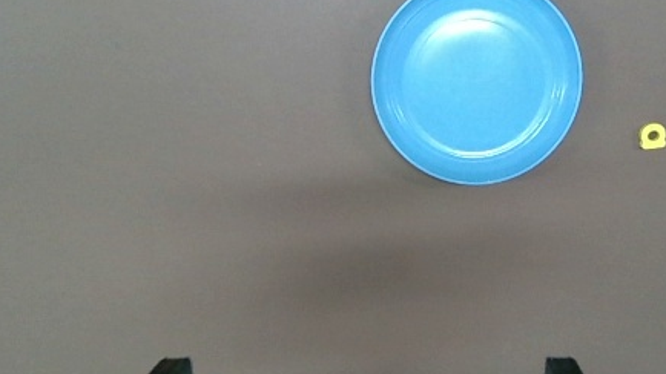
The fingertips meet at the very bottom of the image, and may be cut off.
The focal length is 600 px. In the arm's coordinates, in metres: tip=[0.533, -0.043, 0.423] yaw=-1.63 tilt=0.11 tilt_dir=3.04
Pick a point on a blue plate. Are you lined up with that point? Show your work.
Blue plate: pixel (476, 62)
Going straight down, the gripper lands at: (399, 124)
Gap right in the picture ≈ 0.074 m
Gap up in the picture ≈ 0.057 m
Picture right, in the arm's axes = (cos(yaw), sin(yaw)) = (cos(-1.63), sin(-1.63)) = (-0.059, -0.998)
Picture up, in the arm's axes = (-sin(yaw), cos(yaw)) = (0.998, -0.059)
Move = gap right × picture right + gap up × picture up = 0.074 × (-0.059, -0.998) + 0.057 × (0.998, -0.059) = (0.053, -0.077) m
Target = tip + move = (0.533, -0.043) + (0.053, -0.077) = (0.586, -0.120) m
Length of the move = √(0.053² + (-0.077)²) = 0.093 m
Lined up (within 0.02 m)? 0.093 ≥ 0.02, so no
